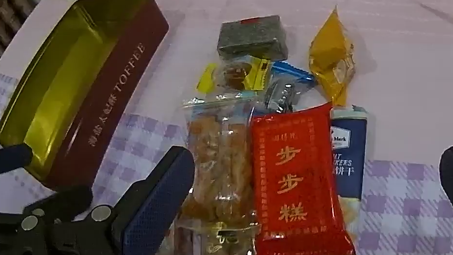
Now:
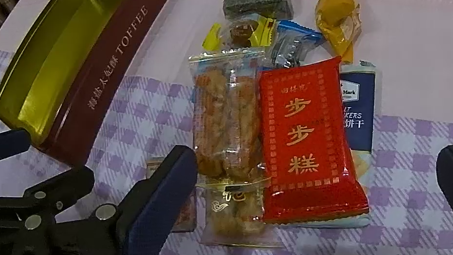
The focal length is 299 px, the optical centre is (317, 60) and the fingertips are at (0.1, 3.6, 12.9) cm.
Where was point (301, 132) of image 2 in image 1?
[291, 181]
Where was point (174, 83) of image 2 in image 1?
[171, 123]
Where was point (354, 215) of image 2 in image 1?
out of view
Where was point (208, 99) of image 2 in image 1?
[201, 146]
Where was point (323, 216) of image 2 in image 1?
out of view
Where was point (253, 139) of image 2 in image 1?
[245, 186]
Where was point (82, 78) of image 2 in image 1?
[83, 114]
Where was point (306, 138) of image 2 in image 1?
[296, 187]
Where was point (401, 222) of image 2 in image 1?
out of view
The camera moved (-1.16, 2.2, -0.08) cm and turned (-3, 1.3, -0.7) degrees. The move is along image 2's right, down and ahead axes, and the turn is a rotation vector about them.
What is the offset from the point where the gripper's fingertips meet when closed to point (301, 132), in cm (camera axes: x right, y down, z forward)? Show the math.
In image 1: (291, 181)
Lens distortion: too large to triangulate
Depth: about 18.3 cm
Right of the camera = (x - centre x) * depth / focal length = (301 - 317) * 18.3 / 299 = -1.0 cm
Down from the camera = (y - centre y) * depth / focal length = (132 - 60) * 18.3 / 299 = 4.4 cm
Offset = (right, down, depth) - fingertips = (-1.0, 4.4, 18.3) - (0.1, 3.6, 12.9) = (-1.1, 0.8, 5.4) cm
Between the fingers? no
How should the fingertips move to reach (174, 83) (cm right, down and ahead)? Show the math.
In image 1: (171, 123)
Lens distortion: too large to triangulate
Depth: about 23.9 cm
Right of the camera: about -12.5 cm
Down from the camera: about 2.0 cm
Offset = (right, down, depth) - fingertips = (-12.5, 2.0, 23.9) - (0.1, 3.6, 12.9) = (-12.6, -1.6, 11.0) cm
Between the fingers? no
